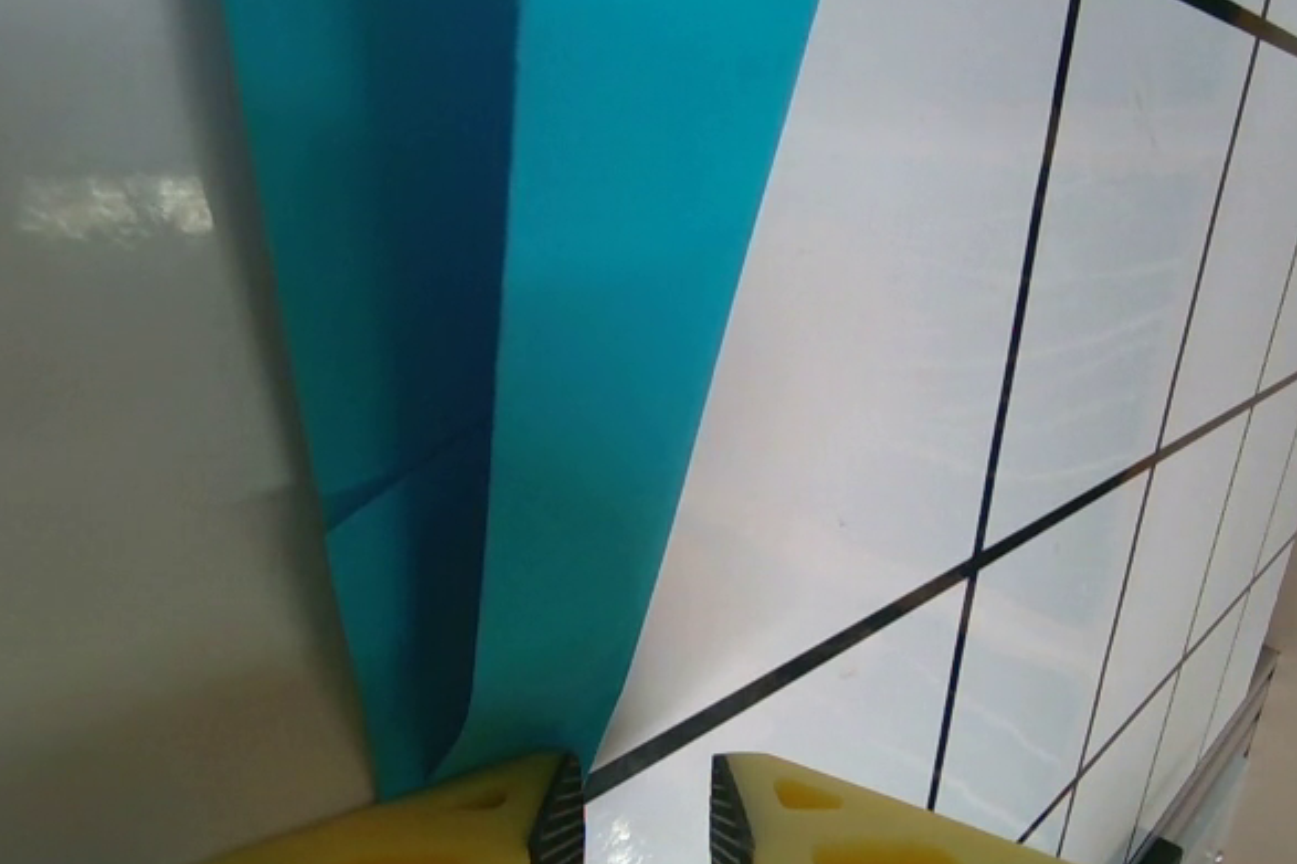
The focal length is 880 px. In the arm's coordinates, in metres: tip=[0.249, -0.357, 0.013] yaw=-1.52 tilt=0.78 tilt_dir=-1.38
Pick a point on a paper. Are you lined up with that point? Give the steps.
Paper: pixel (568, 336)
Spot straight below the gripper: (596, 760)
Offset right in the image ~ -0.007 m
Offset up in the image ~ 0.050 m
Image right, in the arm's axes = (cos(yaw), sin(yaw)) = (cos(-1.52), sin(-1.52)) = (0.051, -0.999)
Image up, in the arm's axes = (-sin(yaw), cos(yaw)) = (0.999, 0.051)
Move = offset right * image right + offset up * image up = -0.007 * (0.051, -0.999) + 0.050 * (0.999, 0.051) = (0.050, 0.010) m
Goal = tip + move = (0.249, -0.357) + (0.050, 0.010) = (0.299, -0.347) m
Length of the move = sqrt(0.050**2 + 0.010**2) = 0.051 m
Lined up (within 0.02 m)? 0.051 >= 0.02, so no
